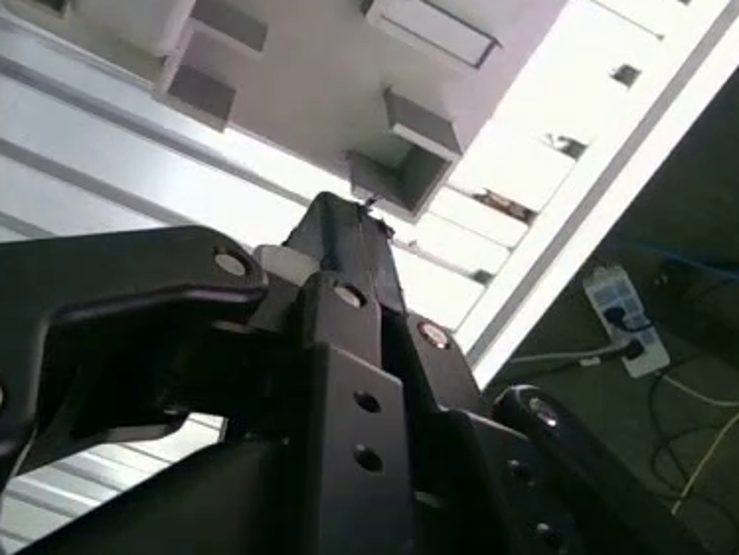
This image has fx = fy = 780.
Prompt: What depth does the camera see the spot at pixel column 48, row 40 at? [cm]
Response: I'd say 33.9 centimeters.

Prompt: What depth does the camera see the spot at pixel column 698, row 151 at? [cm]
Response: I'd say 128.1 centimeters.

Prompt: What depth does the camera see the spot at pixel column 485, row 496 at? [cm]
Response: I'd say 9.0 centimeters.

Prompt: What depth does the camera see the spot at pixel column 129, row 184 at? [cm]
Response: I'd say 37.8 centimeters.

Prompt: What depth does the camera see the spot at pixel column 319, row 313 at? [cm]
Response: I'd say 11.1 centimeters.

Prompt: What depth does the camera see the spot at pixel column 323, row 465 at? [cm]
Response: I'd say 7.9 centimeters.

